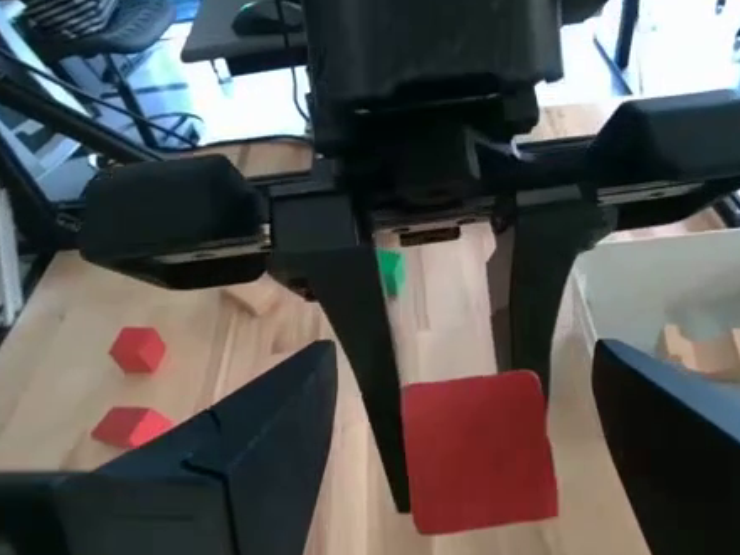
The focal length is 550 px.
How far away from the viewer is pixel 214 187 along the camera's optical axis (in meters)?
0.135

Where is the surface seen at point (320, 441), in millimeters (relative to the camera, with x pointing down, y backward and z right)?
(28, -94, -8)

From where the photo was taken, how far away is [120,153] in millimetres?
557

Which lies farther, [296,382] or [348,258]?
[348,258]

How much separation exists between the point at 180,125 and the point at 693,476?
8.402 ft

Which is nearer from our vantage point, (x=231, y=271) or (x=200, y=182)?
(x=200, y=182)

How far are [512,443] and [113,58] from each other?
7.236ft

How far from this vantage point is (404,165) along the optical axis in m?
0.141

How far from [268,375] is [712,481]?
65 millimetres

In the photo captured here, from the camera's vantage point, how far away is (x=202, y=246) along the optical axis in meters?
0.137

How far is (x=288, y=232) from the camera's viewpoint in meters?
0.141

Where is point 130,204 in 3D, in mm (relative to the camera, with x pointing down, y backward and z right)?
(-17, -133, -56)

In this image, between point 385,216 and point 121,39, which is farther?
point 121,39

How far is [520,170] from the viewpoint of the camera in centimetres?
15.1

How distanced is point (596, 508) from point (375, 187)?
314mm

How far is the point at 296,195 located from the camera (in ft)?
0.466

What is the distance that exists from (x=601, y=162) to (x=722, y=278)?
36.6 cm

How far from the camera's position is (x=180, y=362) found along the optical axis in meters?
0.505

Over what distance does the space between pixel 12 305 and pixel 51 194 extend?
0.145 meters

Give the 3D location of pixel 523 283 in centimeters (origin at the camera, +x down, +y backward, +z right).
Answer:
(0.2, -14.9, 4.3)

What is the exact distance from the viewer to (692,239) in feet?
1.338

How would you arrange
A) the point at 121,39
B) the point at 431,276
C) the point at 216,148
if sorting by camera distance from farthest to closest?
the point at 121,39, the point at 216,148, the point at 431,276

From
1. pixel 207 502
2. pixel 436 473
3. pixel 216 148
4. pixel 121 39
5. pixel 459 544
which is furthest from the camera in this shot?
pixel 121 39
